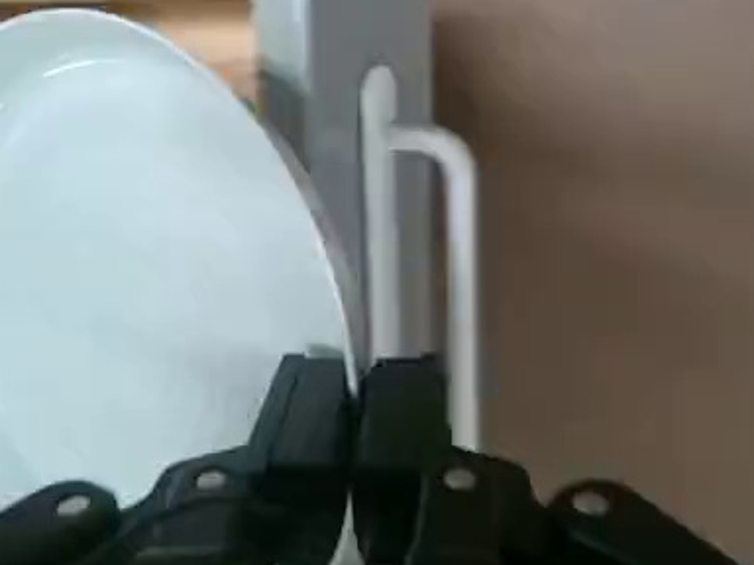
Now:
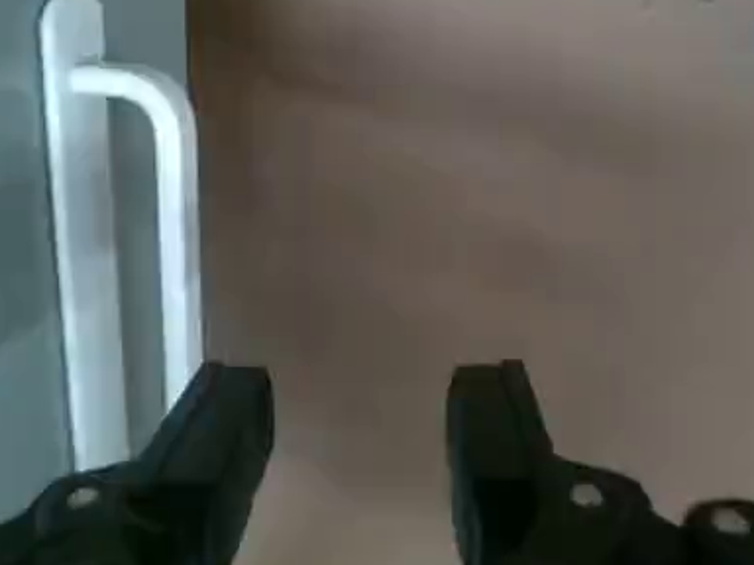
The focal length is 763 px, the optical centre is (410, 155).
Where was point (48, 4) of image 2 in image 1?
[365, 78]
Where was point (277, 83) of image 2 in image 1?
[484, 140]
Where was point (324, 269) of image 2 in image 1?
[530, 313]
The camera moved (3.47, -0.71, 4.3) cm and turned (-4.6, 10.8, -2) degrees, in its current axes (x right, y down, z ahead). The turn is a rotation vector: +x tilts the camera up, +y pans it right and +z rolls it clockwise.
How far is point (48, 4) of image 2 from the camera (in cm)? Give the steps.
Same point in image 1: (365, 78)
Lens distortion: small
Corrected for the turn = (365, 78) rotated by (4.6, -10.8, 2) degrees = (220, 8)
Disparity in x = 220 - 48 = 172 px
Pixels from centre = 220 - 410 = -190 px
Depth = (focal length × move right - pixels from centre × move ahead) / disparity = (763 × 3.47 - (-190) × 4.3) / 172 = (2647.61 - (-817)) / 172 = 3464.61 / 172 = 20.1 cm
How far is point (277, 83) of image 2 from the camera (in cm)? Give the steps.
Same point in image 1: (484, 140)
Lens distortion: small
Corrected for the turn = (484, 140) rotated by (4.6, -10.8, 2) degrees = (341, 78)
Disparity in x = 341 - 277 = 64 px
Pixels from centre = 341 - 410 = -69 px
Depth = (focal length × move right - pixels from centre × move ahead) / disparity = (763 × 3.47 - (-69) × 4.3) / 64 = (2647.61 - (-296.7)) / 64 = 2944.31 / 64 = 46.0 cm
